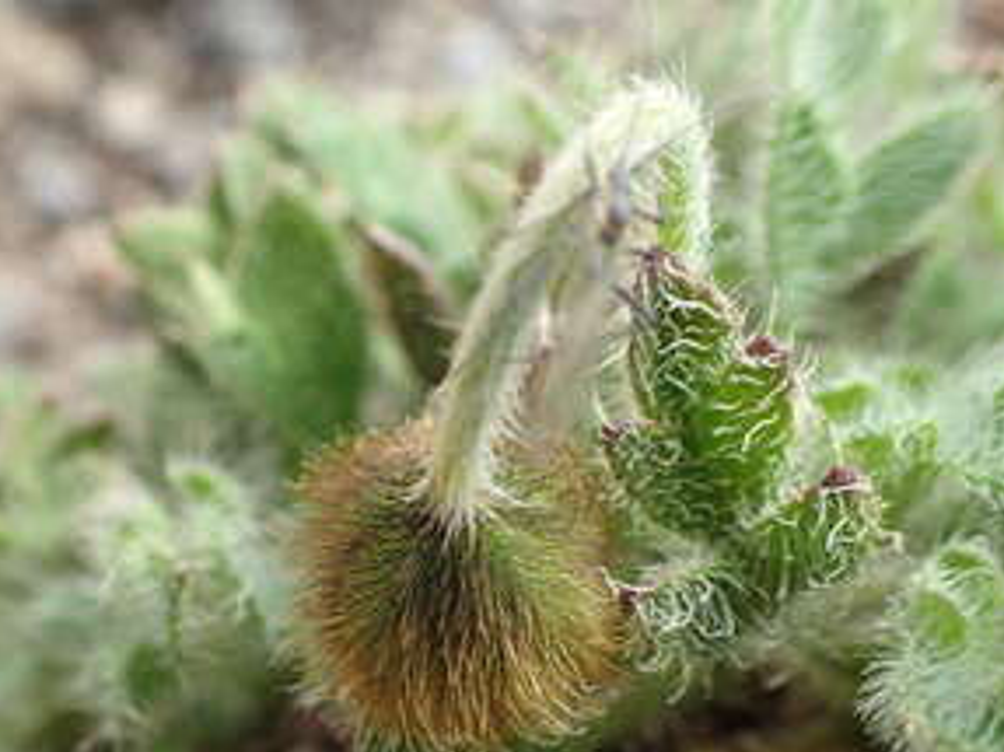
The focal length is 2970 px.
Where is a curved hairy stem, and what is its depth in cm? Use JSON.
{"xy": [561, 257], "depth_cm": 10.8}
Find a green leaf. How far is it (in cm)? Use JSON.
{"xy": [701, 407], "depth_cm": 11.9}
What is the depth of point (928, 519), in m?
0.130
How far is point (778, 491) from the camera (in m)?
0.121
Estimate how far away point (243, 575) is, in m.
0.134
